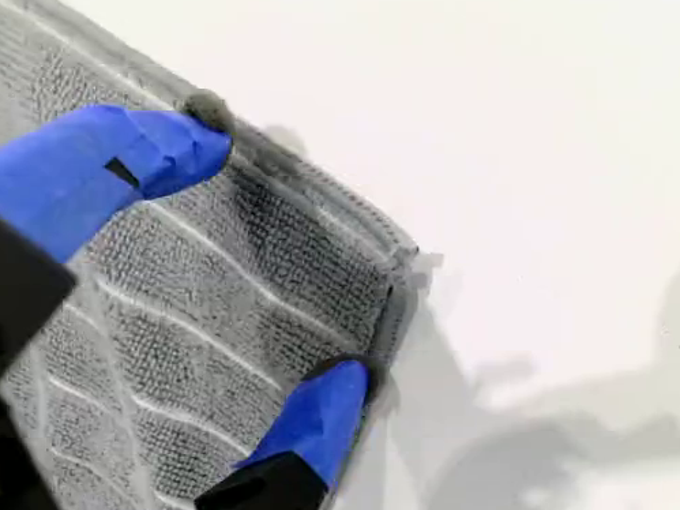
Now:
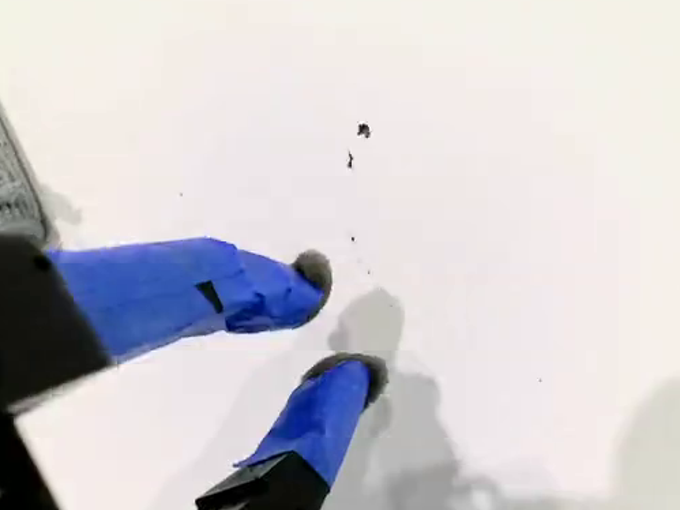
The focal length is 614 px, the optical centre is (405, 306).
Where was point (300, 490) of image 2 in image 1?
on the gripper
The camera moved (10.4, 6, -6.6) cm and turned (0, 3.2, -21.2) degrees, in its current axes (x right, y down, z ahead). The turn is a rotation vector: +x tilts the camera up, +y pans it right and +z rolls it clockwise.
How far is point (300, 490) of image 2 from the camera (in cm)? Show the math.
Match in image 1: it moves with the camera, so can't triangulate
Estimated depth ≈ 9.9 cm
